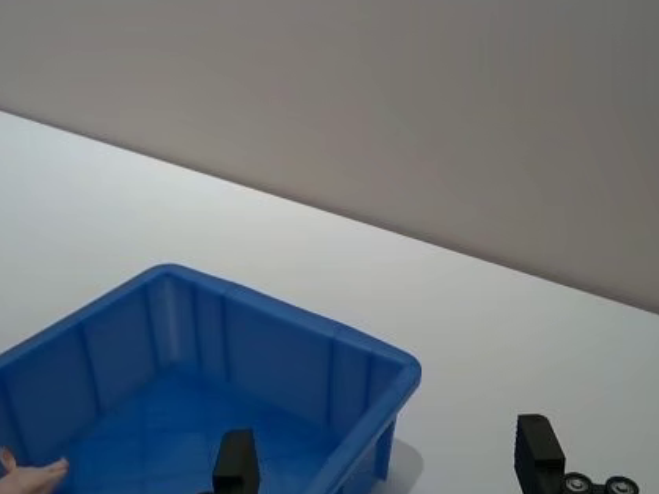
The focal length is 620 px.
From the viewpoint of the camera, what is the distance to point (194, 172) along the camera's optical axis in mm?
684

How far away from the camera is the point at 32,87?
786 millimetres

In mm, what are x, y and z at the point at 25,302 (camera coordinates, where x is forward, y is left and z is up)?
(462, 220, -41)

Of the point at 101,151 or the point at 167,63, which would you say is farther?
the point at 101,151

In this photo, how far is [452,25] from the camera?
0.490m

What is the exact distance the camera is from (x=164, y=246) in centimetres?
54.2

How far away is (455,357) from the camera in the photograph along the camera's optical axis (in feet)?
1.396

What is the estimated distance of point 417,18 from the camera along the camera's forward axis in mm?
503

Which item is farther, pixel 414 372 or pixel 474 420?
pixel 474 420

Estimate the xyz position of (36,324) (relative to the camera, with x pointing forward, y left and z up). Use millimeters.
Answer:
(440, 203, -55)

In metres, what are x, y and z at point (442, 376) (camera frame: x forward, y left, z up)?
(0.408, -0.076, -0.087)

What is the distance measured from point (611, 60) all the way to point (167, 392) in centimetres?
38.0

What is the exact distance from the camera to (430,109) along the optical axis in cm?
52.9

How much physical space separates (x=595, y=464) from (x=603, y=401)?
0.060 meters

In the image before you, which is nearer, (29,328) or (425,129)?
(29,328)

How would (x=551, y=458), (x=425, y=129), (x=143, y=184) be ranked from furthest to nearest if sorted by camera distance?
(x=143, y=184)
(x=425, y=129)
(x=551, y=458)

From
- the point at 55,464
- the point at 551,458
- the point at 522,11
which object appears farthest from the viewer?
the point at 522,11

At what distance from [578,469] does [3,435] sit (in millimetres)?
305

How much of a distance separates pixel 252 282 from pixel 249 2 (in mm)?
262

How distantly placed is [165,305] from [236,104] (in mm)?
307

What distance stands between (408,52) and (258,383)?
0.302 metres

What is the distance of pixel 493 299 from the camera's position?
493 mm

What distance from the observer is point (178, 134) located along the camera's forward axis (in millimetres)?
692
